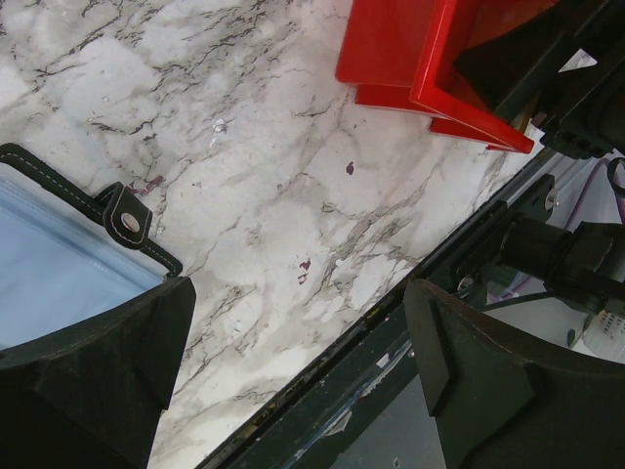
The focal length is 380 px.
**Tell me the distance from the camera to the point at [218, 211].
A) 18 inches
B) 9 inches**
B

**Distance from camera to the point at [231, 225]: does it exceed 20 inches?
A) Yes
B) No**
B

**Depth to the point at [203, 49], please.
A) 17 inches
B) 36 inches
C) 4 inches
D) 8 inches**
D

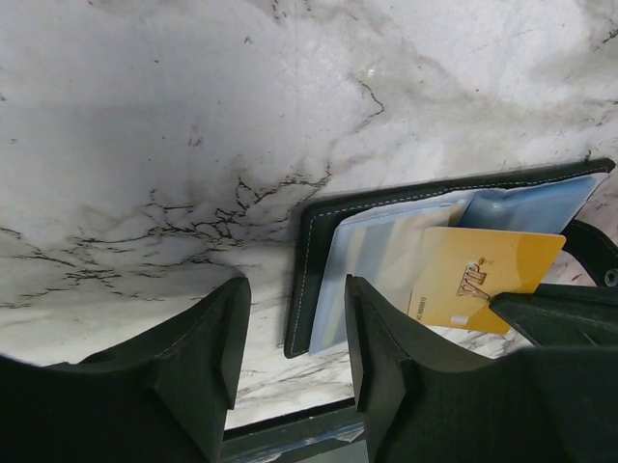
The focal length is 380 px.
**Tell me the distance from the camera to the point at [249, 215].
A) 3 inches
B) 5 inches**
B

**Distance from camera to the point at [399, 45]: does it exceed 2 inches?
A) No
B) Yes**
B

**Depth to the point at [277, 138], please.
A) 2 inches
B) 4 inches**
B

